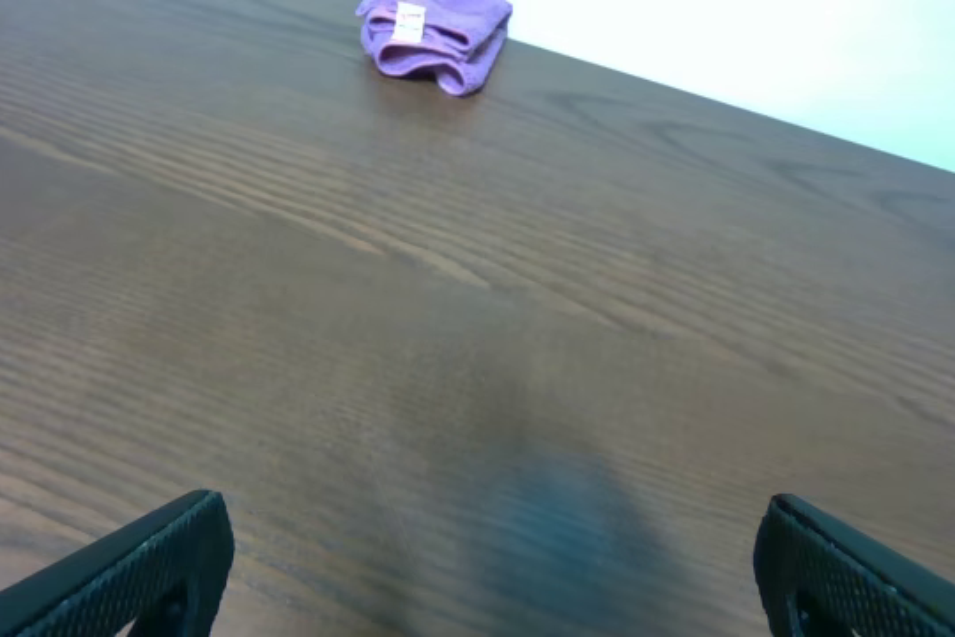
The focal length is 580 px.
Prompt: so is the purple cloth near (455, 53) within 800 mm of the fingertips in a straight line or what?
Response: Yes.

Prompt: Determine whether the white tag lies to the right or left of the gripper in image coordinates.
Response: left

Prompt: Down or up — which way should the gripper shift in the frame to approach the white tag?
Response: up

